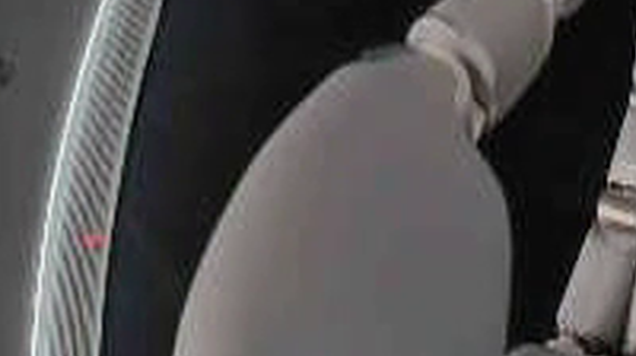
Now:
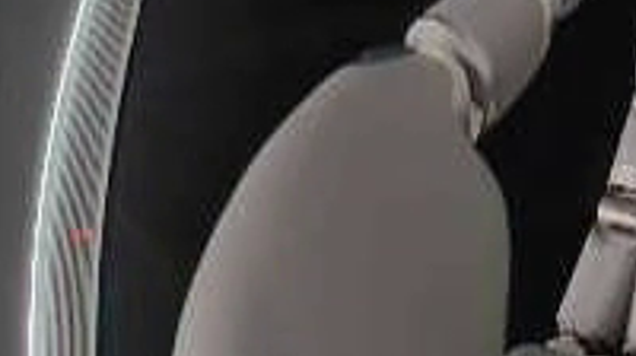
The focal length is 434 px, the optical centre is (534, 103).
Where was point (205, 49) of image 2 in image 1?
[221, 64]
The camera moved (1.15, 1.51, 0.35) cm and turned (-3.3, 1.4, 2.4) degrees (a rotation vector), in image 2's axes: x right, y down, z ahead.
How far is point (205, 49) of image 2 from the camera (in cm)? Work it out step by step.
Match in image 1: (221, 64)
Lens distortion: too large to triangulate
Depth ≈ 129.6 cm
